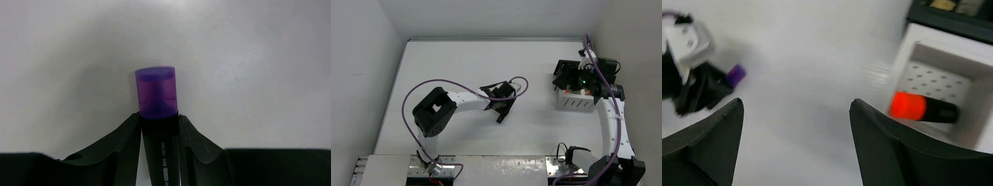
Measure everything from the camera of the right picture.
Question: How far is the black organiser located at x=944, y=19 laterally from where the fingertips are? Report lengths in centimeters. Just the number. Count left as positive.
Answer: -12.9

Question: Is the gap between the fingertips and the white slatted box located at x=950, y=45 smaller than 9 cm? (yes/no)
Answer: no

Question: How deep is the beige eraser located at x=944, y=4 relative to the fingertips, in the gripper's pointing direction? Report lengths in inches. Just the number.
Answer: 6.7

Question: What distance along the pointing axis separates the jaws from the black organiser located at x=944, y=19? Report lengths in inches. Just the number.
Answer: 3.5

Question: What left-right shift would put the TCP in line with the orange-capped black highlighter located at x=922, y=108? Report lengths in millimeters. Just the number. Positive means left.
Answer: -126

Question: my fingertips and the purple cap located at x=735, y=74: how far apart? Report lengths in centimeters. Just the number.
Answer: 29.0

